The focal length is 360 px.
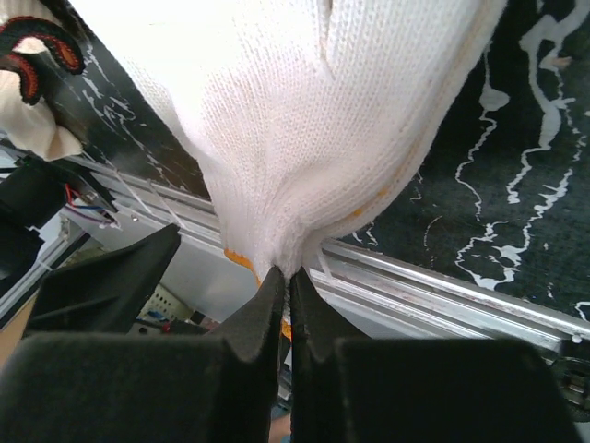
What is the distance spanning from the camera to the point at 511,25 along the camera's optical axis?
0.080m

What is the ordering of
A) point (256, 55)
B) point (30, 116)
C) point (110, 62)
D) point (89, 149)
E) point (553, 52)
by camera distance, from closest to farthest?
point (553, 52)
point (256, 55)
point (110, 62)
point (30, 116)
point (89, 149)

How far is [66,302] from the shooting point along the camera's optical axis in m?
0.174

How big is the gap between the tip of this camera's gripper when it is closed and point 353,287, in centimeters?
11.1

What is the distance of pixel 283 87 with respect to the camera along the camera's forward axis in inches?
4.27

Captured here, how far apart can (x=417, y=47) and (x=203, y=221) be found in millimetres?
247

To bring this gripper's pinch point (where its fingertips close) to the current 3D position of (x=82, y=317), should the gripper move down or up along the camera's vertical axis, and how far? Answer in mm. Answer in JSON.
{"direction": "down", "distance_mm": 23}

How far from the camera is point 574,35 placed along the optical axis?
2.99 inches

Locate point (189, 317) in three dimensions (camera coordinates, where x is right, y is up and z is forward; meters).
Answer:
(-0.251, -0.216, 0.852)

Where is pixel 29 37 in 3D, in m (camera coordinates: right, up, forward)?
(-0.115, 0.082, 0.155)

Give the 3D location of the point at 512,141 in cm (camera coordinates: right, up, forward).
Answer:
(6.2, 2.4, 10.2)

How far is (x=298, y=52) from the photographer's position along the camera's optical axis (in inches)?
3.89

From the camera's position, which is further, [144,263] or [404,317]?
[404,317]

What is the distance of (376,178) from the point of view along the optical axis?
0.110 m

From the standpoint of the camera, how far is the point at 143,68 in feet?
0.417

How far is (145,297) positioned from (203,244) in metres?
0.199

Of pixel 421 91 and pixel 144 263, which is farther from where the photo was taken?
pixel 144 263

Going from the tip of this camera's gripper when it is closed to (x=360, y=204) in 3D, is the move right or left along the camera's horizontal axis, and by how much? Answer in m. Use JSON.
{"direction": "right", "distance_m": 0.024}

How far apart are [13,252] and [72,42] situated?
318 mm

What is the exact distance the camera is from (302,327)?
82 mm

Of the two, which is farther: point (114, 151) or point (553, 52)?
point (114, 151)

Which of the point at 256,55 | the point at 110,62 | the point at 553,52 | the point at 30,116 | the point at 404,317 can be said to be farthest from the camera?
the point at 30,116

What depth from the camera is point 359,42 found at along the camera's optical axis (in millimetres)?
90

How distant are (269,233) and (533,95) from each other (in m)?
0.090

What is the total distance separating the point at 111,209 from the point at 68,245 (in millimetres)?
444

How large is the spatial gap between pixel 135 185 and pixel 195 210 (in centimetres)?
7.7

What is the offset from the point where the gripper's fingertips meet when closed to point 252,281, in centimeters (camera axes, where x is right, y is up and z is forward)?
(-4.1, -3.6, 21.6)
